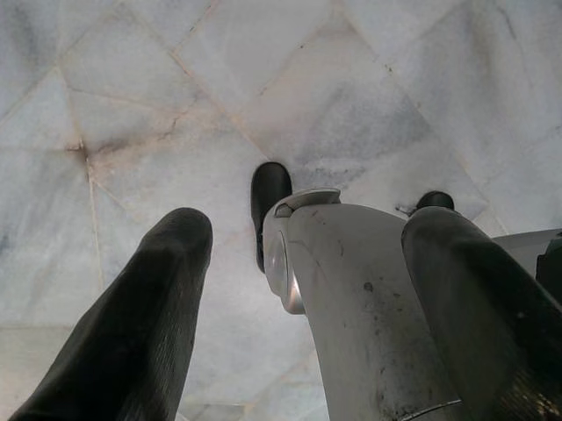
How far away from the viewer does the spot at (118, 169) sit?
Roughly 0.592 m.
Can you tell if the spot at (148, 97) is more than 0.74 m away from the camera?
no
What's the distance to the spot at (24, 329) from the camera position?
Around 0.627 m.
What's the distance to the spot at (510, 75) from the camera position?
Around 0.610 m.
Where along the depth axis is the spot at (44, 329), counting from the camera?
0.630 m from the camera.
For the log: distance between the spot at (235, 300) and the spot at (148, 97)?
roughly 0.377 m
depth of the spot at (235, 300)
Estimated at 0.637 m.
